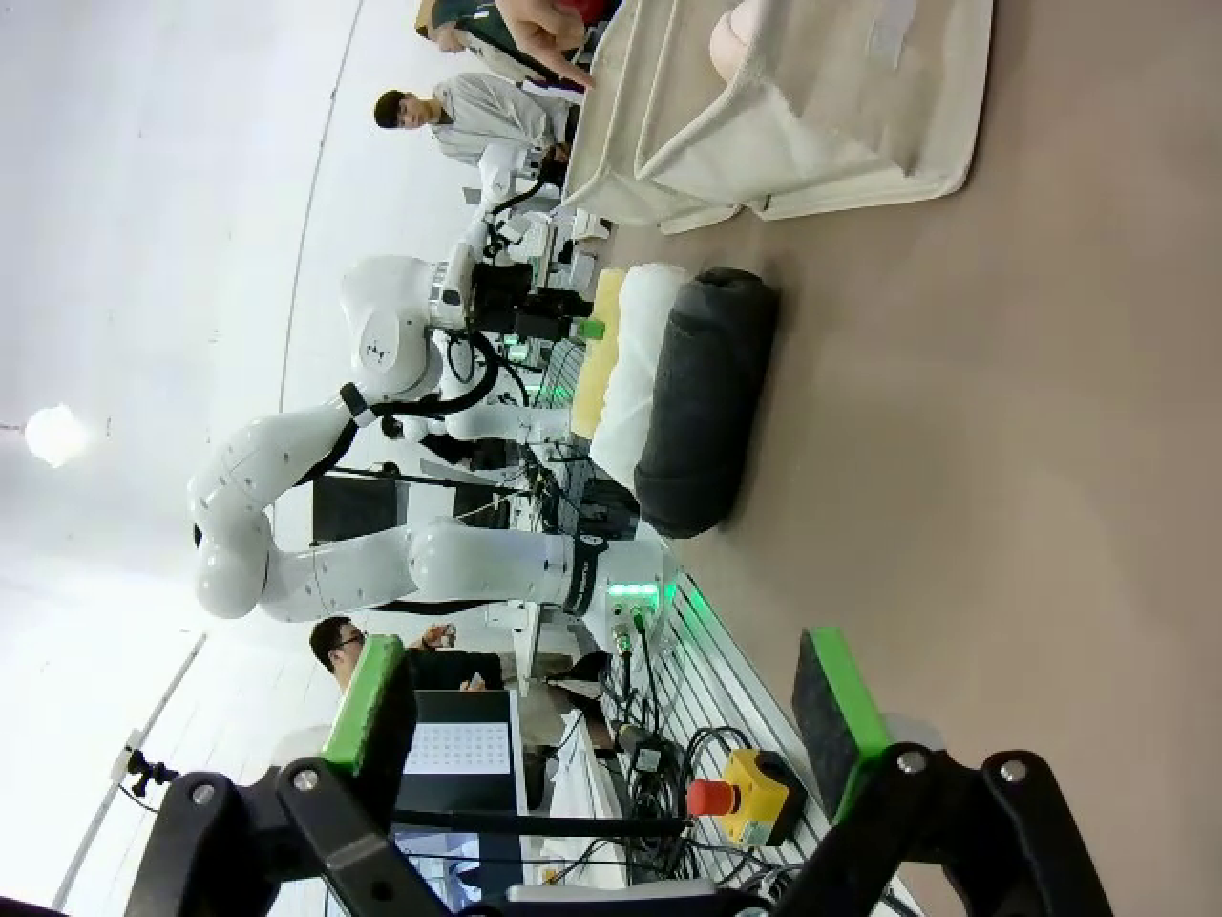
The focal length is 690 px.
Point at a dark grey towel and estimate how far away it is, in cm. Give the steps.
Position in the image: (722, 319)
Opposite edges: (675, 537), (733, 270)
Span in pixels = sqrt((733 - 675)^2 + (537 - 270)^2) = 273 px
Actual span ≈ 21.1 cm
Distance = focal length * actual span / span in pixels = 690 * 21.1 / 273 = 53.3 cm
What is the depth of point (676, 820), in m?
0.787
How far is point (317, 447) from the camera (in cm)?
83.9
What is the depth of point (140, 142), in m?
3.362
